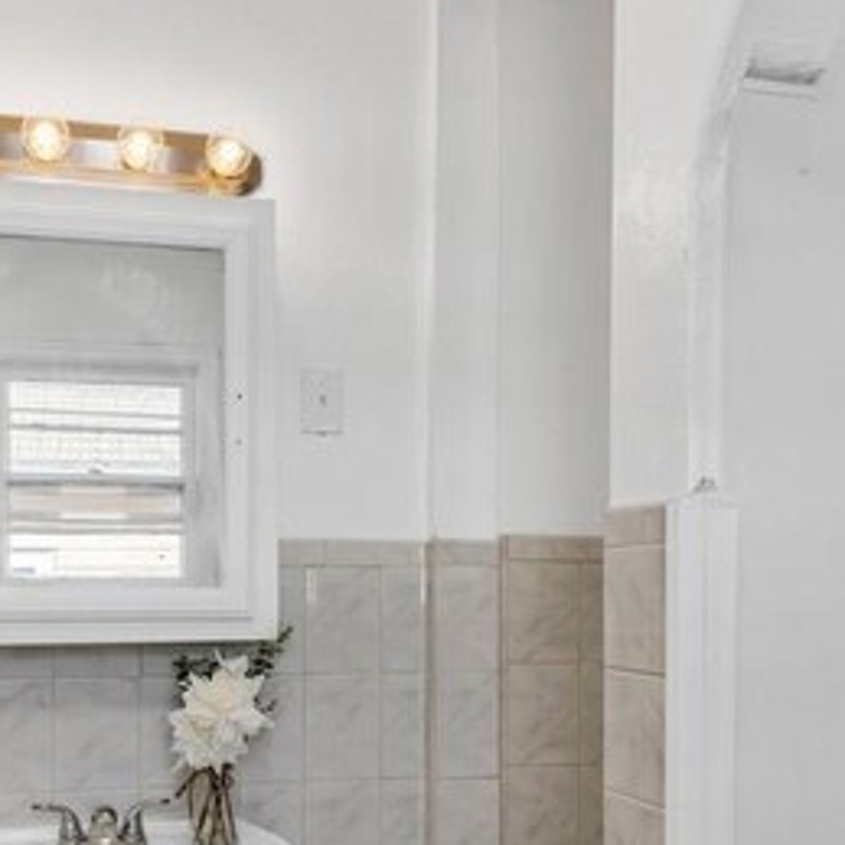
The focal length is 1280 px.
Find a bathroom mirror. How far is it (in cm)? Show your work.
Location: (86, 415)
Edges: (73, 187), (102, 641)
Size in the image = sqrt((102 - 73)^2 + (641 - 187)^2) = 455 px
Physical size ≈ 73.7 cm
Distance from the camera = focal length * physical size / size in the image = 1280 * 73.7 / 455 = 207.3 cm
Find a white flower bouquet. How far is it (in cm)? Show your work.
Location: (220, 732)
Edges: (197, 843), (233, 657)
Size in the image = sqrt((233 - 197)^2 + (843 - 657)^2) = 189 px
Physical size ≈ 30.4 cm
Distance from the camera = focal length * physical size / size in the image = 1280 * 30.4 / 189 = 205.9 cm
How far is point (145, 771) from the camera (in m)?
2.158
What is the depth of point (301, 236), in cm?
223.1
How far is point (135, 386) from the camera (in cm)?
210.4
